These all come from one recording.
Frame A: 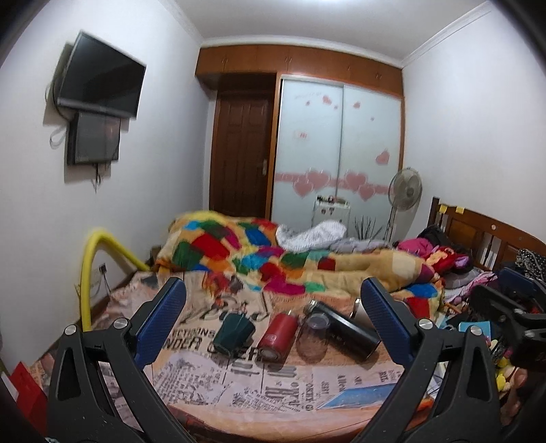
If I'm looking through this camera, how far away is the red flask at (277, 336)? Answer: Approximately 38 cm
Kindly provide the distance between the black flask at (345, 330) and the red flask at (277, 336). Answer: Approximately 15 cm
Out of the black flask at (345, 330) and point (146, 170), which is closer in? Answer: The black flask at (345, 330)
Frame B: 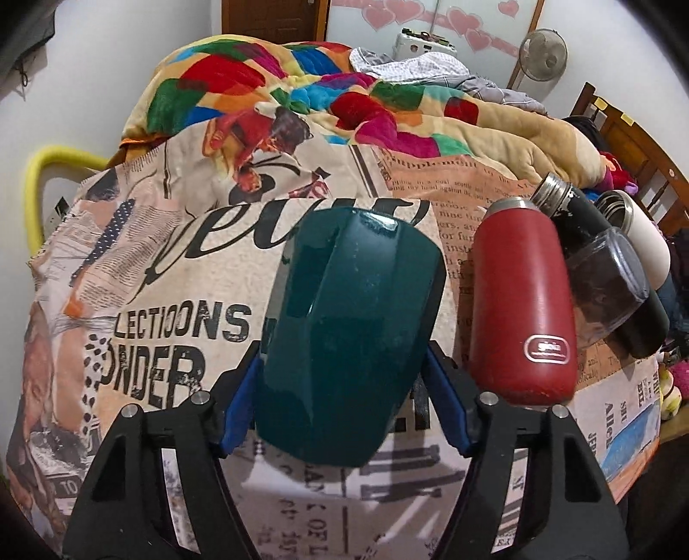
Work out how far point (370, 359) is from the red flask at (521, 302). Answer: Approximately 8 cm
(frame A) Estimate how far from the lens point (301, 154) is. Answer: Approximately 224 cm
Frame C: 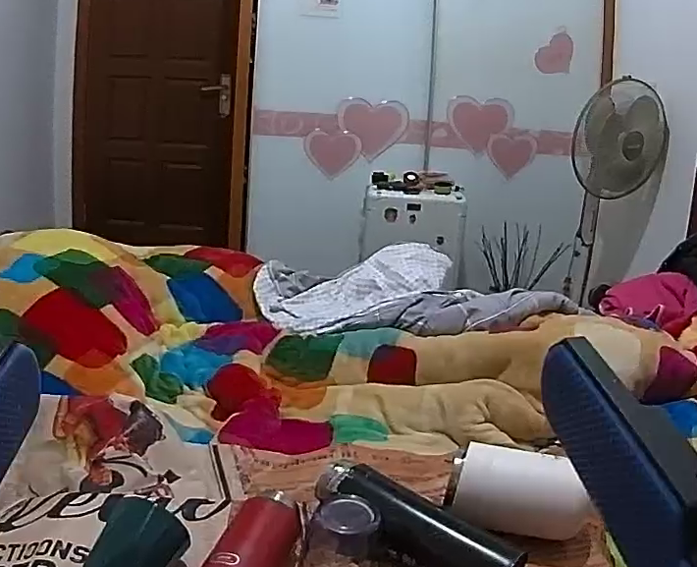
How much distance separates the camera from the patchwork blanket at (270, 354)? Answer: Approximately 107 cm
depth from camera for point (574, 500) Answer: Approximately 52 cm
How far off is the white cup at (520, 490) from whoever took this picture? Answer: Approximately 53 cm
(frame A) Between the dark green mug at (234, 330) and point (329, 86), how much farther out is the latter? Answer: Approximately 163 cm
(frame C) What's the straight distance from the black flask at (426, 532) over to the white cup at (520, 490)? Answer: Approximately 10 cm
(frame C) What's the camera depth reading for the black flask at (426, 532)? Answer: Approximately 50 cm
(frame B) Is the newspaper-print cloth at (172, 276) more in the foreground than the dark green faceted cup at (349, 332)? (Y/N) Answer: N
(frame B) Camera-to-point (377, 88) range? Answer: Approximately 52 cm
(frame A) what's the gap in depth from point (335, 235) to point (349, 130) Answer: Approximately 97 cm
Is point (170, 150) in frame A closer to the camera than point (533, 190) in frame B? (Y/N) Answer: N
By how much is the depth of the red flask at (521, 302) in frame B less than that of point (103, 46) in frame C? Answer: 261 cm
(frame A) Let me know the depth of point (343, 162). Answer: Approximately 222 cm
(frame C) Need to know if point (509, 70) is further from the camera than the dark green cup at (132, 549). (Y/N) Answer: Y
